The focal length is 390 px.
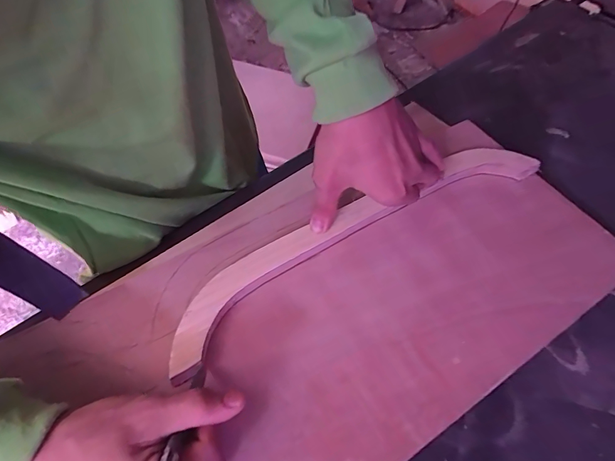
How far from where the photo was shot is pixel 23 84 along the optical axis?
0.767ft

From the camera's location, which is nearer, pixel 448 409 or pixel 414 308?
pixel 448 409

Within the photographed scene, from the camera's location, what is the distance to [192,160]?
1.218 feet

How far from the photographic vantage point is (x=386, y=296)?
0.368 metres

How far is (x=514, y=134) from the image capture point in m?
0.664

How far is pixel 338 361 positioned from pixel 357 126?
18.9 cm

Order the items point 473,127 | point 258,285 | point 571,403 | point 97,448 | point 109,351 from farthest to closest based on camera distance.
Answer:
point 473,127
point 571,403
point 258,285
point 109,351
point 97,448

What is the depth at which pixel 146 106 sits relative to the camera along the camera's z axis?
28.3cm

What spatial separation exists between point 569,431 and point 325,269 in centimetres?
26.4

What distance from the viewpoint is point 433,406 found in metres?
0.320

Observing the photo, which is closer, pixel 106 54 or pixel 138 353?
pixel 106 54

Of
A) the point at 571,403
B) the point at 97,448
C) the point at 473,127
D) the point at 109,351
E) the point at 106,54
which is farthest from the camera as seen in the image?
the point at 473,127

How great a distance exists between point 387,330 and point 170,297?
194 millimetres

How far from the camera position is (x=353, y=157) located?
0.313 m

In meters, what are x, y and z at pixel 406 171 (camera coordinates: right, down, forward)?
(0.081, -0.049, 0.332)

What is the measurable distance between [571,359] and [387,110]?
1.044 ft

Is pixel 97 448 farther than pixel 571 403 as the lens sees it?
No

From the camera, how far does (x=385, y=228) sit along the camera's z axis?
16.14 inches

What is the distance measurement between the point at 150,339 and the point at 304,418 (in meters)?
0.140

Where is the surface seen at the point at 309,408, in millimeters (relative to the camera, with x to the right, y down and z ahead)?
(1, 139, 303)

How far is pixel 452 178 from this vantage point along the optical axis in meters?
0.427

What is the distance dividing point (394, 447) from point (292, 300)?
137 millimetres

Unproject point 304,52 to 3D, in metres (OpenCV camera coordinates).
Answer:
(-0.003, -0.128, 0.281)
